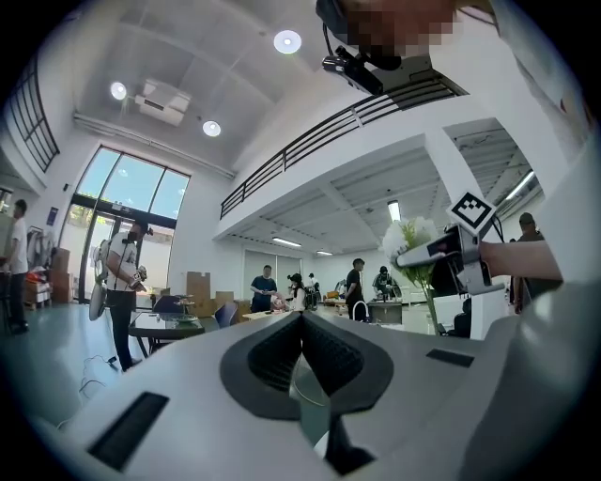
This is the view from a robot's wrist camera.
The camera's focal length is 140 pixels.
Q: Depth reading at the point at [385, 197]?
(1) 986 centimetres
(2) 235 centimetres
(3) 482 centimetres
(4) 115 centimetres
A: (2)
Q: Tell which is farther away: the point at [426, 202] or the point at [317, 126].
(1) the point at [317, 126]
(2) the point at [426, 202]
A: (2)
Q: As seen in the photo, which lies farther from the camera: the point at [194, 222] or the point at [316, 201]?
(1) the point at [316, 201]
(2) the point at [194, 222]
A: (2)
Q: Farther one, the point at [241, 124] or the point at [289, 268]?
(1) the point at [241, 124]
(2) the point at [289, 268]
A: (2)
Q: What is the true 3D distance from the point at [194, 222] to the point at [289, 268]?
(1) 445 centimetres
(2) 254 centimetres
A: (1)
